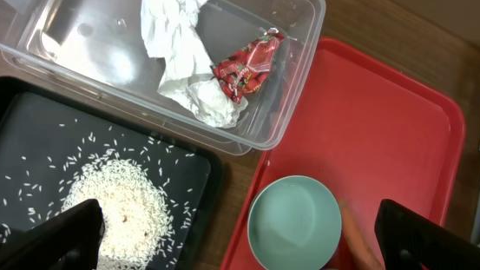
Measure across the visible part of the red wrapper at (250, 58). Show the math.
Actual size: about 5.2 cm
Endpoints: (243, 47), (264, 80)
Size in the image = sqrt((264 - 243)^2 + (80 - 47)^2) = 39 px
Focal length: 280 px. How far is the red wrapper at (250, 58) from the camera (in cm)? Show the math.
Depth = focal length * actual size / size in the image = 280 * 5.2 / 39 = 37.3 cm
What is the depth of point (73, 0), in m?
0.347
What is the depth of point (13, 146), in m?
0.318
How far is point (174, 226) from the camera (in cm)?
34.7
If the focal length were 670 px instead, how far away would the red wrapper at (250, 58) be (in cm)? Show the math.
Depth = focal length * actual size / size in the image = 670 * 5.2 / 39 = 89.3 cm
